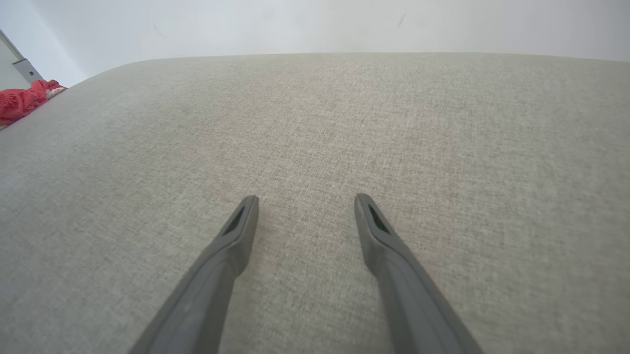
Which is nearer to us in this shot, the surface at (421, 40) or the surface at (574, 310)? surface at (574, 310)
The surface at (444, 272) — depth? Give it in cm. 7.9
Checking: how far is the surface at (48, 313) from the surface at (300, 118)? Give it in cm. 15.7
What's the depth of the surface at (550, 236) in this frame? Give it in cm. 8.1
I'd like the distance from the camera to the surface at (317, 64). Give it in cm. 22.2
Let me check the distance from the surface at (550, 236) to the surface at (421, 40). Give it in cm. 39.8
